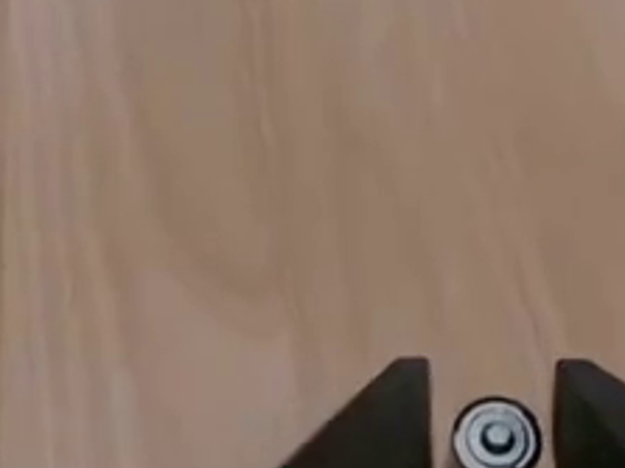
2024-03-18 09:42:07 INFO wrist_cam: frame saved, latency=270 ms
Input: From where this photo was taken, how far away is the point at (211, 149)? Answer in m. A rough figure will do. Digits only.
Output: 0.17
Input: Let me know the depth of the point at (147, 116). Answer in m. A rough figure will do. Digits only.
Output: 0.17
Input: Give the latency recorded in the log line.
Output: 270 ms
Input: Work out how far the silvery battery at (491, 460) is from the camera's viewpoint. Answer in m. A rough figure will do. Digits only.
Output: 0.10
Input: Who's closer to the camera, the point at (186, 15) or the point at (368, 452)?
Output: point at (368, 452)
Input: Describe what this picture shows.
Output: A round, silvery object that looks like the end of a battery sits between two dark gripper fingers over a light brown wood-grain surface.
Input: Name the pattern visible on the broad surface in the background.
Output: streaky wood grain
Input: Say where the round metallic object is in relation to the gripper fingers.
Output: between the two fingers
